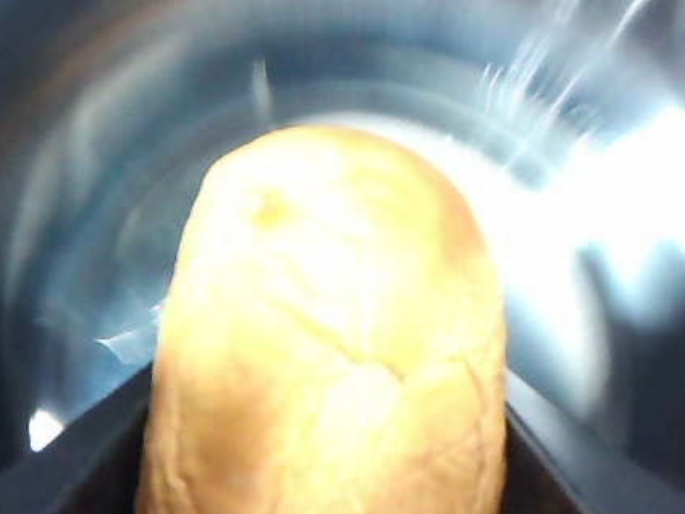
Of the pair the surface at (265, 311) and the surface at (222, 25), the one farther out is the surface at (222, 25).
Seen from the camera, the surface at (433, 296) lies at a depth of 9.2cm.
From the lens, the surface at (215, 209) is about 9.7cm away.
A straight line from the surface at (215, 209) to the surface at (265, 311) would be 1.8cm long.
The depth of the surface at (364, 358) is 8.6cm.
